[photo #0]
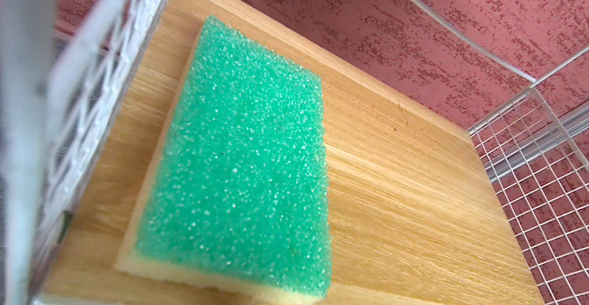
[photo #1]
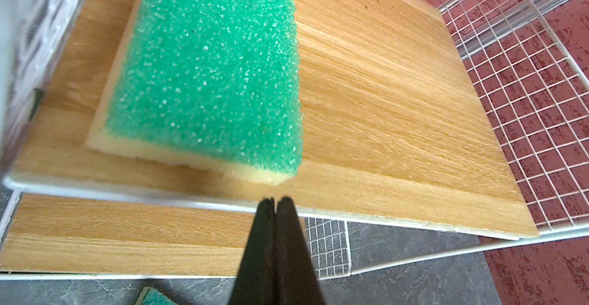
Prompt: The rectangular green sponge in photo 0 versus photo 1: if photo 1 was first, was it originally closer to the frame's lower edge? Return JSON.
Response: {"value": "no"}

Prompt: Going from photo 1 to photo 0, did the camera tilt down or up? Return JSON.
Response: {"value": "up"}

